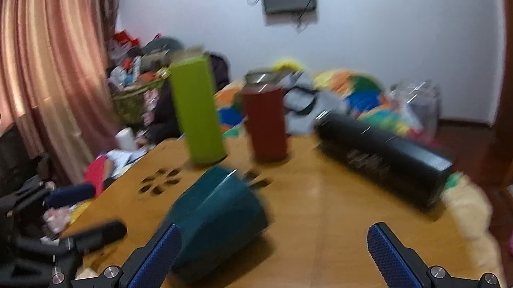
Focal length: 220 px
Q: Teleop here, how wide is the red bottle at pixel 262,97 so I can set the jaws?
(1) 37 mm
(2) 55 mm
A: (2)
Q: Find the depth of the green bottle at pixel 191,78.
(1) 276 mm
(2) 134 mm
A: (1)
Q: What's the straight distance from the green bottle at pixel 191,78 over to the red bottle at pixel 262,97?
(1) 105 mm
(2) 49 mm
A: (1)
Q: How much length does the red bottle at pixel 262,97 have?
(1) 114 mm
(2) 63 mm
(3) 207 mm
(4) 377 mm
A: (1)
